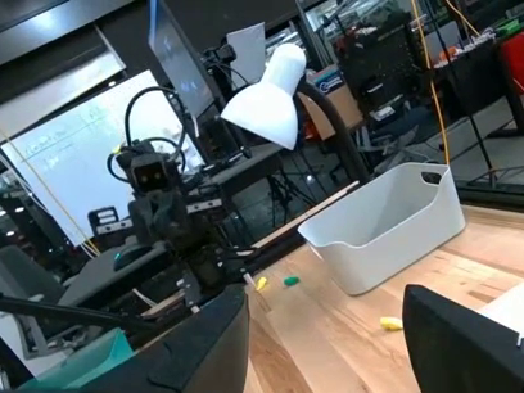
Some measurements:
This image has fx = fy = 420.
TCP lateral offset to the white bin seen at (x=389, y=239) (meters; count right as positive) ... +0.103
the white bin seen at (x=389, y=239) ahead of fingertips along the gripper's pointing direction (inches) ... 14.3
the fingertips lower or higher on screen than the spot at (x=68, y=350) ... higher
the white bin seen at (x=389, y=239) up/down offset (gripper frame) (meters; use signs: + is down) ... +0.128
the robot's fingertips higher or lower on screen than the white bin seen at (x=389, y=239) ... lower
